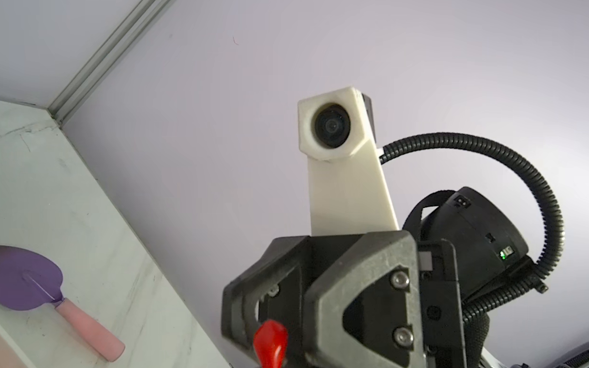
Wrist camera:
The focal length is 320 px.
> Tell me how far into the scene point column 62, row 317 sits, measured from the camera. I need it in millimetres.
392
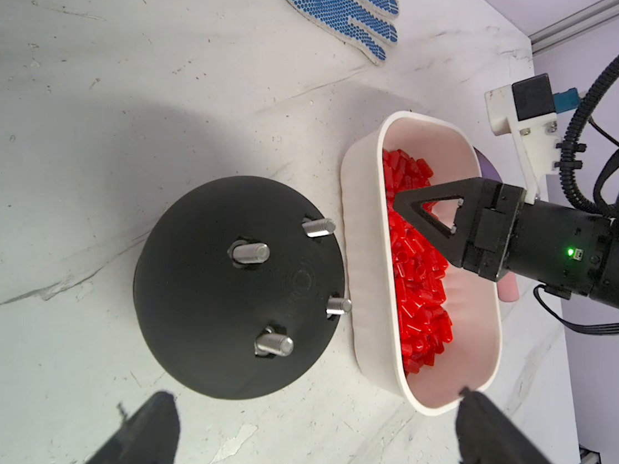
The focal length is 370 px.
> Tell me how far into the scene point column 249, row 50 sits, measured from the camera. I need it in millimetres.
316
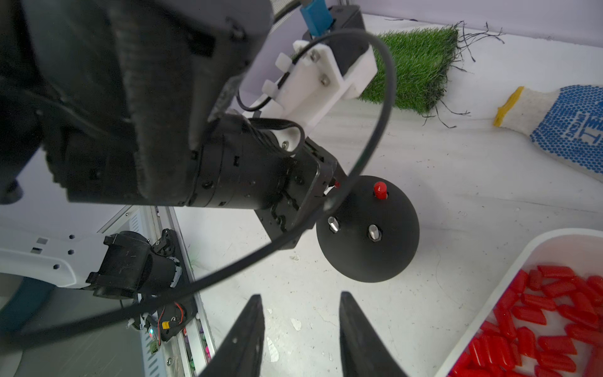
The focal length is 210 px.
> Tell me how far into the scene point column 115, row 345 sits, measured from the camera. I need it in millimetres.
400
